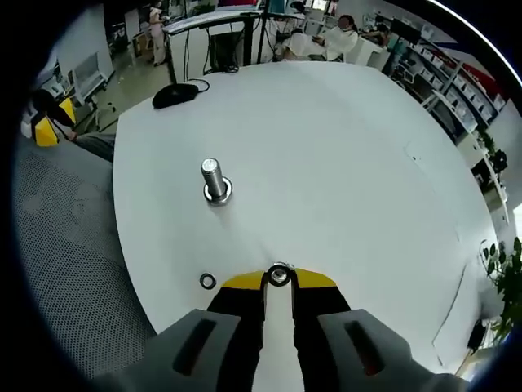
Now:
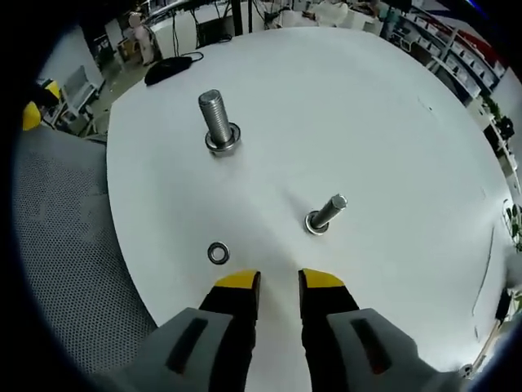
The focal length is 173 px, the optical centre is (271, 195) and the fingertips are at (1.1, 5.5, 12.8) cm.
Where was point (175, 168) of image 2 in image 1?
[176, 207]
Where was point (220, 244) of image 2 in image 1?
[209, 275]
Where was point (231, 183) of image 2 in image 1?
[222, 231]
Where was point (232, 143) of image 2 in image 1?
[225, 197]
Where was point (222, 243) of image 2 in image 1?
[211, 274]
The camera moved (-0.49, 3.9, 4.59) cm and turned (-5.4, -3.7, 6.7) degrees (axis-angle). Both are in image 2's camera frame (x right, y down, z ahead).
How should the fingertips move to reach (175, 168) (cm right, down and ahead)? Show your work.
Same point in image 1: (176, 207)
Lens distortion: too large to triangulate
Estimated depth ≈ 16.4 cm
Right of the camera ≈ -10.4 cm
Down from the camera ≈ -2.9 cm
From the fingertips = (right, down, depth) - fingertips = (-10.4, -2.9, 16.4) - (1.1, 5.5, 12.8) = (-11.5, -8.4, 3.6) cm
Between the fingers? no
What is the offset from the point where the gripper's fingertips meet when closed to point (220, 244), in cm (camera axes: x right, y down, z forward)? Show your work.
Same point in image 1: (209, 275)
Lens distortion: too large to triangulate
Estimated depth ≈ 13.6 cm
Right of the camera ≈ -4.3 cm
Down from the camera ≈ 4.1 cm
From the fingertips = (right, down, depth) - fingertips = (-4.3, 4.1, 13.6) - (1.1, 5.5, 12.8) = (-5.4, -1.4, 0.8) cm
Between the fingers? no
